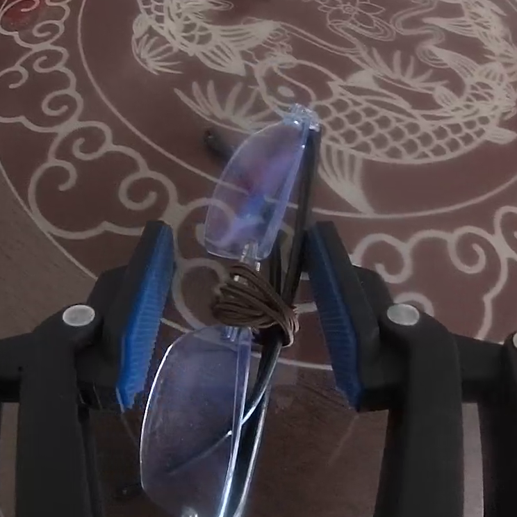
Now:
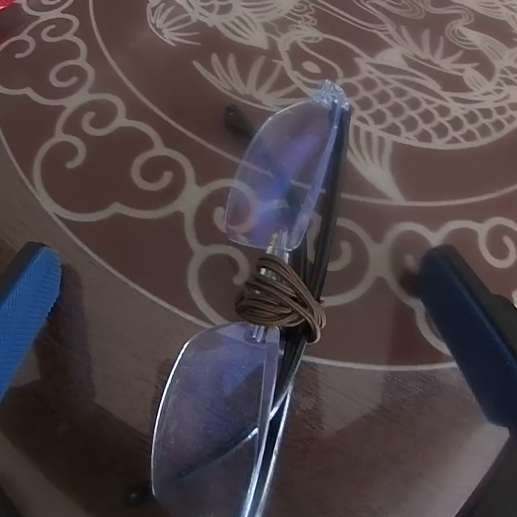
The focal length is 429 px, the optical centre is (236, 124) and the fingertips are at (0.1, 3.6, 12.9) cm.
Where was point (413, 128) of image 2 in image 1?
[383, 146]
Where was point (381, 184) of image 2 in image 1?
[352, 199]
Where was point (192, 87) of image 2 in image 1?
[174, 113]
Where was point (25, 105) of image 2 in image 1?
[19, 133]
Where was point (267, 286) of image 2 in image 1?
[240, 291]
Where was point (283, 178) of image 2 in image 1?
[258, 196]
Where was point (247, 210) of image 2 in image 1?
[224, 225]
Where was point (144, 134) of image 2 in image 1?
[130, 158]
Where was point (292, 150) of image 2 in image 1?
[267, 169]
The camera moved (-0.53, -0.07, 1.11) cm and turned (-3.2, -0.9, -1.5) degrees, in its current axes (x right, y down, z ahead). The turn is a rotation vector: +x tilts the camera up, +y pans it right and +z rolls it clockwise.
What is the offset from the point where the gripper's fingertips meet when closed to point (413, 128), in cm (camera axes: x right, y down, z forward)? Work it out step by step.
In image 1: (383, 146)
Lens distortion: too large to triangulate
Depth ≈ 14.5 cm
Right of the camera ≈ 6.4 cm
Down from the camera ≈ 0.1 cm
From the fingertips = (right, down, depth) - fingertips = (6.4, 0.1, 14.5) - (0.1, 3.6, 12.9) = (6.3, -3.5, 1.6) cm
If I closed now, would that point be between the fingertips? no
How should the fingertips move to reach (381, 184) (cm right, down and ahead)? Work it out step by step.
In image 1: (352, 199)
Lens distortion: too large to triangulate
Depth ≈ 13.2 cm
Right of the camera ≈ 4.7 cm
Down from the camera ≈ 1.9 cm
From the fingertips = (right, down, depth) - fingertips = (4.7, 1.9, 13.2) - (0.1, 3.6, 12.9) = (4.6, -1.7, 0.3) cm
If I closed now, would that point be between the fingertips? maybe
